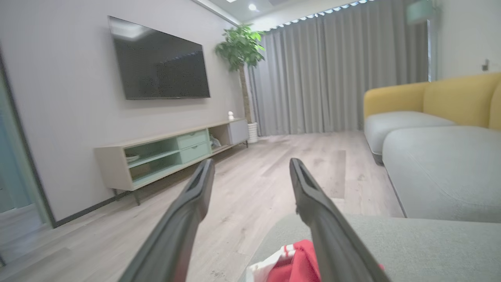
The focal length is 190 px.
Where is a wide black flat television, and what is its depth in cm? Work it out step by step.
Position in the image: (160, 65)
Endpoints: (158, 31), (160, 98)
Apparent span = sqrt((160 - 158)^2 + (98 - 31)^2) = 67 px
Real span: about 72.0 cm
Depth = focal length * real span / apparent span = 190 * 72.0 / 67 = 204.2 cm
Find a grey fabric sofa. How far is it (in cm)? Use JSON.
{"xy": [442, 172], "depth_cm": 62.1}
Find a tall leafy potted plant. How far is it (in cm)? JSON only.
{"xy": [239, 46], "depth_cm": 295.5}
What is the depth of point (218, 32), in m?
3.06
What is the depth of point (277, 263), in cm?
23.6
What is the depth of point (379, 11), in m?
2.77
